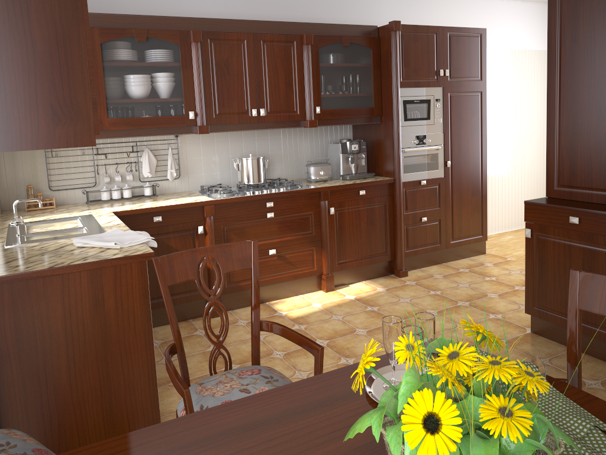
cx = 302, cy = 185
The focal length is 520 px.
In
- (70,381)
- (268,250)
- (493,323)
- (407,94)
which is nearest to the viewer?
(70,381)

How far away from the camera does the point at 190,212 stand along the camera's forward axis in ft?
11.4

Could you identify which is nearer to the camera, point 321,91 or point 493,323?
point 493,323

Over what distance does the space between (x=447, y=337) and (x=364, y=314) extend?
23.8 inches

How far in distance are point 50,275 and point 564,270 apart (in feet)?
8.19

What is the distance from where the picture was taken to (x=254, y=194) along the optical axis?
12.0ft

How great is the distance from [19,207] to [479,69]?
12.5 feet

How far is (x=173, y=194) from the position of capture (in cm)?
391

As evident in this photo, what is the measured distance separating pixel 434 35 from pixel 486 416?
402 centimetres

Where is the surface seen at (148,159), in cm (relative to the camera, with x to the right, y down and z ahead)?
(-112, -19, 381)

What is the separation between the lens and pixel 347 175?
13.8 ft

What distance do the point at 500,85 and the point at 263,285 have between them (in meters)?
3.42

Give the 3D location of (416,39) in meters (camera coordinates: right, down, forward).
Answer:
(0.92, -1.17, 4.23)

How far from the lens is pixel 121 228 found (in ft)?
8.77

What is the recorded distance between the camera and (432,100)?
4373 millimetres

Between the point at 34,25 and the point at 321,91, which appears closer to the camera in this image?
the point at 34,25

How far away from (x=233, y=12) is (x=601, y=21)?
2570 mm

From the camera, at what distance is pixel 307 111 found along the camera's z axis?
3.94 m

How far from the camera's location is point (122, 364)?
6.98 ft

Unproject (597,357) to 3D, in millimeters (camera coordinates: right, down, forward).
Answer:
(1543, 900, 2742)

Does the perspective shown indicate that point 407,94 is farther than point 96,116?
Yes

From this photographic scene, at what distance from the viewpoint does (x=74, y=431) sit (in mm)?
2064

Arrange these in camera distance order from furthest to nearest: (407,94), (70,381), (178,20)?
(407,94), (178,20), (70,381)
